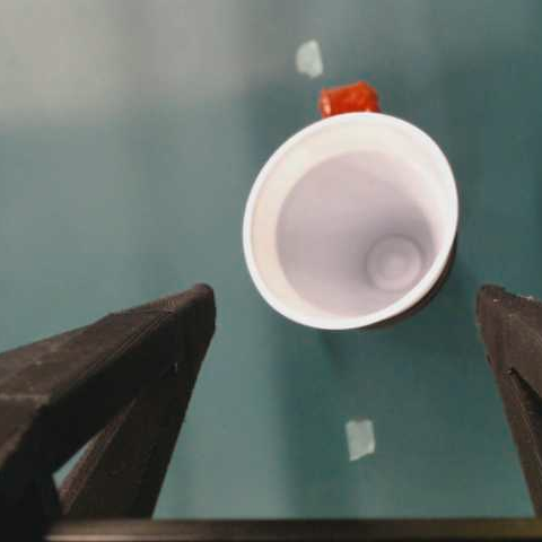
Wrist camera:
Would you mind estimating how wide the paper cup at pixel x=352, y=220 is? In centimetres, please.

Around 7.5 centimetres.

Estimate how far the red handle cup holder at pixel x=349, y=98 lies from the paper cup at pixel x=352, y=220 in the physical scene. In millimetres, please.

Around 53 millimetres.

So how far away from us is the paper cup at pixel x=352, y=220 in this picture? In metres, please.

Around 0.299 metres.

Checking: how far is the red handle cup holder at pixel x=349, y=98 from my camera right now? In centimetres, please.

Around 26.8 centimetres.

